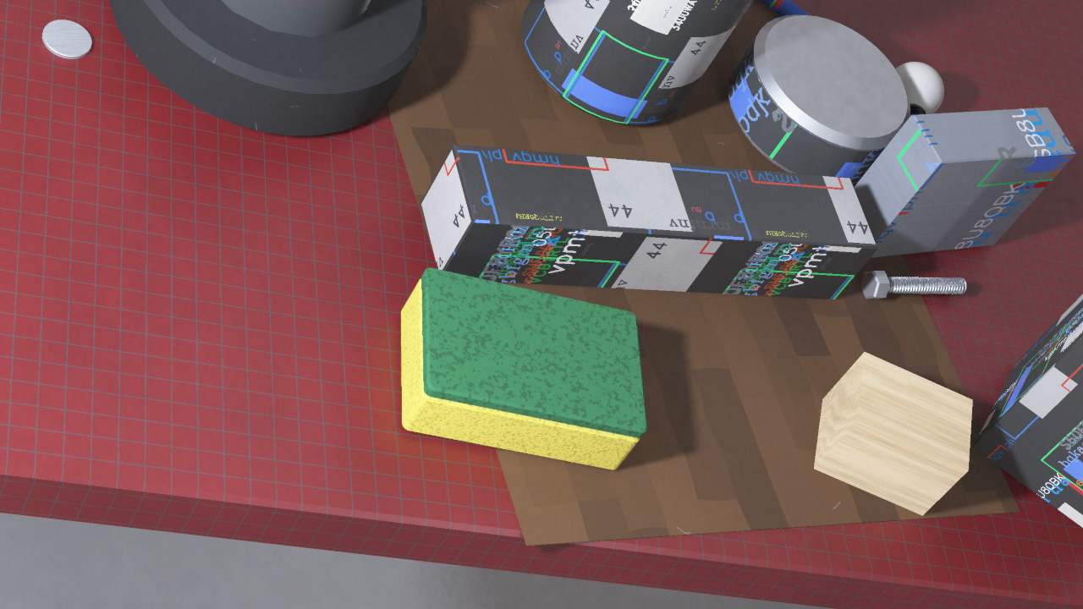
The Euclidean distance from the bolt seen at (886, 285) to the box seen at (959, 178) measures 5.9 cm.
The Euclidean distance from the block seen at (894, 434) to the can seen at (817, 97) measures 19.1 cm.
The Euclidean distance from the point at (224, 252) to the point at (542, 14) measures 20.6 cm.
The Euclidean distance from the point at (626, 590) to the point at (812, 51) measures 92.1 cm.
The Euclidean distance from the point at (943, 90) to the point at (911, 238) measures 10.3 cm.
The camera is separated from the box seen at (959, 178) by 95.0 cm.
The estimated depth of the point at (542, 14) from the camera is 95.3 cm.
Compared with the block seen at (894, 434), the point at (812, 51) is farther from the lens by 13.6 cm.
